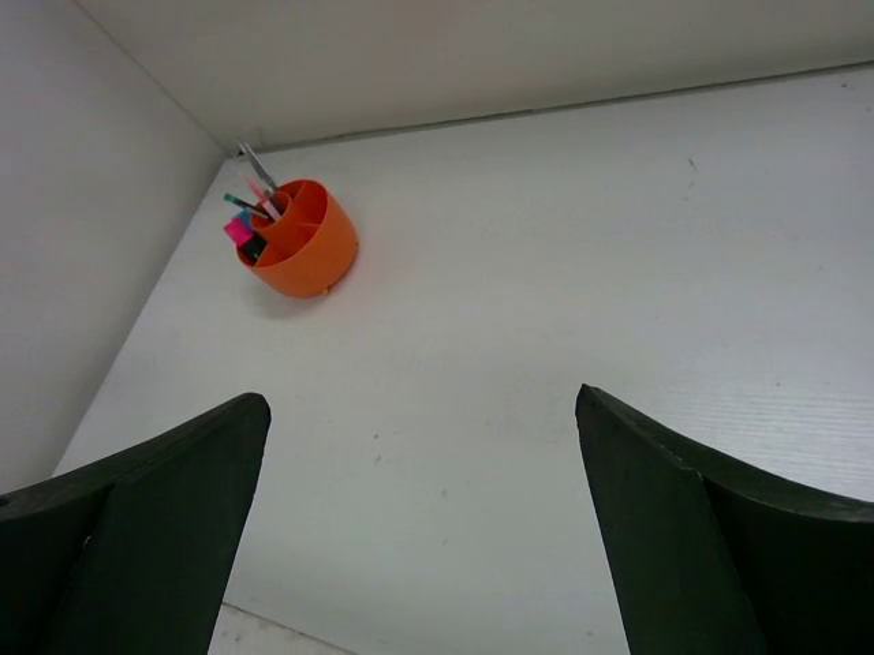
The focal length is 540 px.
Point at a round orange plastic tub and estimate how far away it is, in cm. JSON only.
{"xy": [310, 249], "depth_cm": 67.3}
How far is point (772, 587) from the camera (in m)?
0.062
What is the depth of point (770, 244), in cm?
53.8
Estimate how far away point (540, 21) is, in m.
0.661
